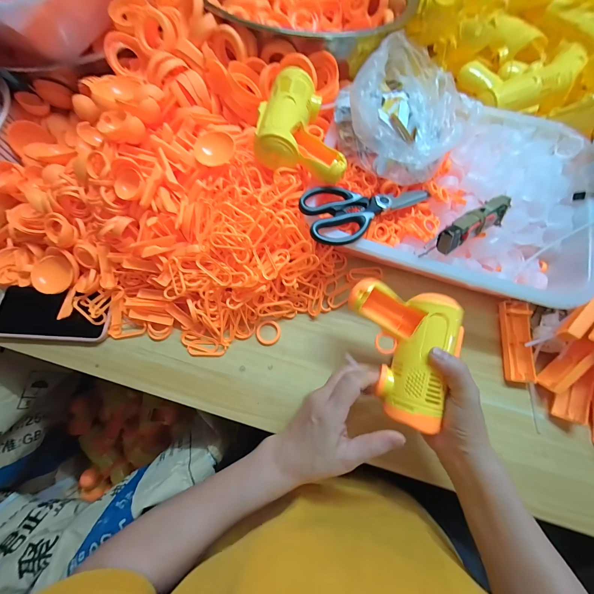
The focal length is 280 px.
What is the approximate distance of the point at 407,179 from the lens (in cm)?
36.6

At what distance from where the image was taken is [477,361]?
39.3cm

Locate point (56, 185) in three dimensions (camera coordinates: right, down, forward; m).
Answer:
(-0.328, -0.152, 0.375)

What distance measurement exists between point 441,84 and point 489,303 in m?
0.313

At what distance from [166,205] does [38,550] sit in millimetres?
589

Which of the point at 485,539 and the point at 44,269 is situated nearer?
the point at 485,539

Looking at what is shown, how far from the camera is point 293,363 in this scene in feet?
1.280

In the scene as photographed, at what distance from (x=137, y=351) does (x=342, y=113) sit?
1.460ft

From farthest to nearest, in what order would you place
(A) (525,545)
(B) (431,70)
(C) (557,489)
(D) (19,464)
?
1. (D) (19,464)
2. (B) (431,70)
3. (C) (557,489)
4. (A) (525,545)

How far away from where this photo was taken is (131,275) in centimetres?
39.9

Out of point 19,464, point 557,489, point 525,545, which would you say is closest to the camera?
point 525,545

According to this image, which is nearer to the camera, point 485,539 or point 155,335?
point 485,539

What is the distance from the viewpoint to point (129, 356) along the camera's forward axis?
0.395 m

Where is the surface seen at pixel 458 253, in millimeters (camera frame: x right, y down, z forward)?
(222, -60, 379)

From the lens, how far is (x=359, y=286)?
31.8 cm

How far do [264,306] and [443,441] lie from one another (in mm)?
259

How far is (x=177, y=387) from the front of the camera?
1.270 ft

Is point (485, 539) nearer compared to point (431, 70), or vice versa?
point (485, 539)

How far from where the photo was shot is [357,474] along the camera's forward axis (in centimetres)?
39.5

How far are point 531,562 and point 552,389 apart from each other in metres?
0.199

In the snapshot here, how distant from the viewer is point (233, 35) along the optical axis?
38.4 cm

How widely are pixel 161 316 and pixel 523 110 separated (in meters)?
0.646

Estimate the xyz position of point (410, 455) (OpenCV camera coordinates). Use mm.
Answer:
(144, 200, 348)
